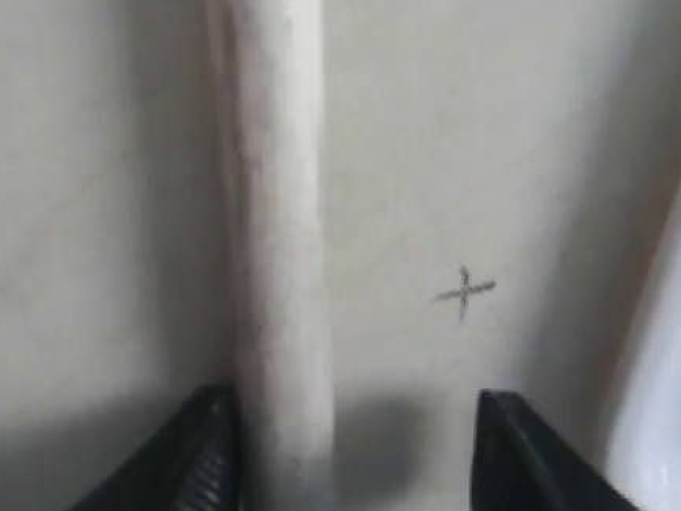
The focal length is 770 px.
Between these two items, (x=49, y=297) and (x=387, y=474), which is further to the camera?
(x=387, y=474)

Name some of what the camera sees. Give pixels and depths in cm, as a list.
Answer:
- drumstick [276, 213]: 9.6 cm

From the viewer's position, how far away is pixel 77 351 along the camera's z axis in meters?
0.106

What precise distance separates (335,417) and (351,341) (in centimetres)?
1.3

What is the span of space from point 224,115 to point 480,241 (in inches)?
1.59

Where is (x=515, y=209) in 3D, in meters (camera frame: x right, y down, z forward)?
(0.025, -0.006, 0.108)

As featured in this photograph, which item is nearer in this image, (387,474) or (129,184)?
(129,184)

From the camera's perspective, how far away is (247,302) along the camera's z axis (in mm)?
101

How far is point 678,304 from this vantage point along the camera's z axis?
0.381 ft

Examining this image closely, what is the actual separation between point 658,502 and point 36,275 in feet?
0.328

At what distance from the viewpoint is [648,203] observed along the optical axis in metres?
0.111

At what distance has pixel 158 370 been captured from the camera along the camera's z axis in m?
0.109

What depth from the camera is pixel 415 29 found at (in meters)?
0.096

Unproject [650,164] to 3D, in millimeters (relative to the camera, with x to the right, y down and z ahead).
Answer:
(44, -13, 109)

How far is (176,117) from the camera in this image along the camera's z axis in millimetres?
96

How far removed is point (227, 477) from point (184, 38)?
0.058 metres

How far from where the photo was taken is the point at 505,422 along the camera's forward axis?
0.340 feet
